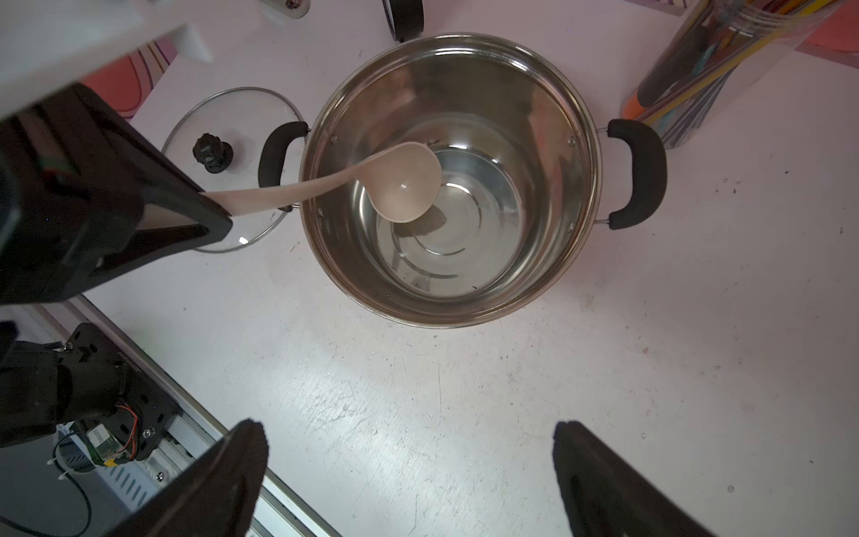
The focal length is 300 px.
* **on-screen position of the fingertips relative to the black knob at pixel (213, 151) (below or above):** below
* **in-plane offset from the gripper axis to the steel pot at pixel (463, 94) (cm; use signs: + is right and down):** +5.1, -10.0
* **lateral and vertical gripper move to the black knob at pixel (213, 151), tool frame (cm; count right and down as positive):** -27.1, -3.9
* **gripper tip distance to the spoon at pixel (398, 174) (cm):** 29.0
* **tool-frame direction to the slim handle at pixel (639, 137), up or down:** up
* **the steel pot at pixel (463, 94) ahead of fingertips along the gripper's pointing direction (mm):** 317
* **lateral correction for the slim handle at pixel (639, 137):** right
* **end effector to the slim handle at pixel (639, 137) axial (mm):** 194
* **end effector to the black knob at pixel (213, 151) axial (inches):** 14.0
